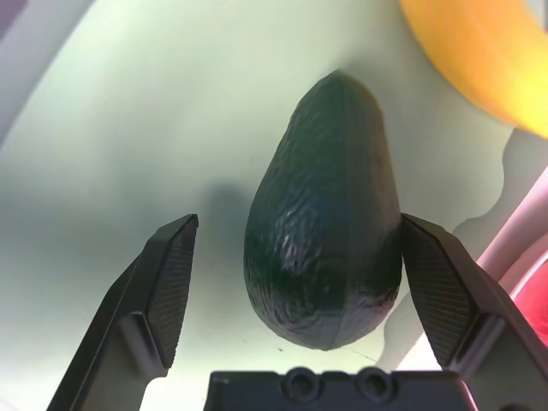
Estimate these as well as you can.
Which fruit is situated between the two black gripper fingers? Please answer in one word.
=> Avocado
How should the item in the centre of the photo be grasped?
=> Gently, to avoid bruising it.
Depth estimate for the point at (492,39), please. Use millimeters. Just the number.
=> 126
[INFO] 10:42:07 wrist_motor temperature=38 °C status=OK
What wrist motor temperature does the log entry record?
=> The log entry records a wrist motor temperature of 38 °C.
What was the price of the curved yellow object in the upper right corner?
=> The price of the yellow object cannot be determined from the photo.
